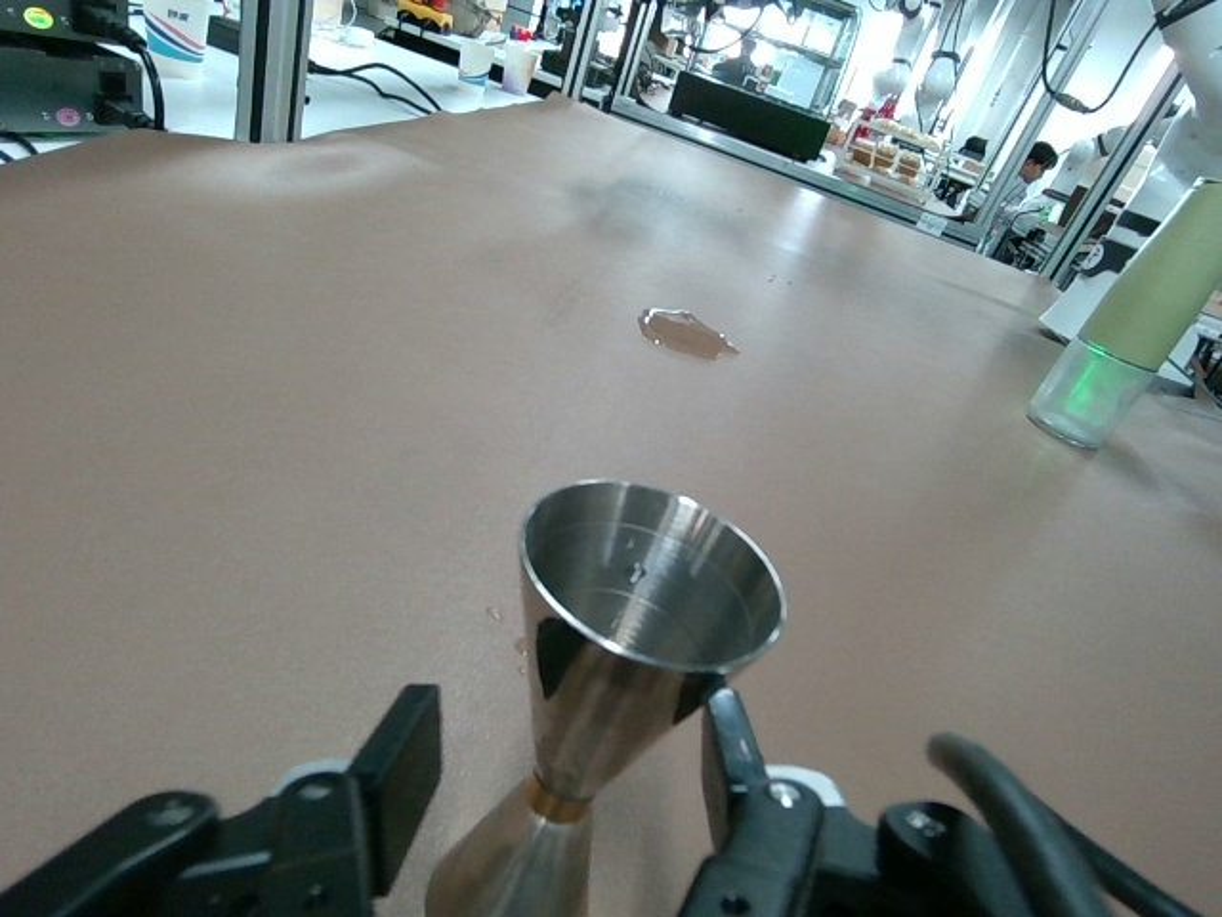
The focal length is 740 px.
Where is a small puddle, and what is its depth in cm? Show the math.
Pixel: (688, 333)
Opposite edges: (641, 312), (726, 355)
Size in the image = sqrt((726 - 641)^2 + (355 - 312)^2) = 95 px
Actual size ≈ 7.9 cm
Distance from the camera = focal length * actual size / size in the image = 740 * 7.9 / 95 = 61.5 cm
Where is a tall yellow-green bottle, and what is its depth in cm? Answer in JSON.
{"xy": [1127, 323], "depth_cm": 63.0}
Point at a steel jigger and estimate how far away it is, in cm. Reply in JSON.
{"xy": [650, 593], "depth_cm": 13.8}
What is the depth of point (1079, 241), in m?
1.633
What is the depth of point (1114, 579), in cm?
46.2
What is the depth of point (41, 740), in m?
0.187
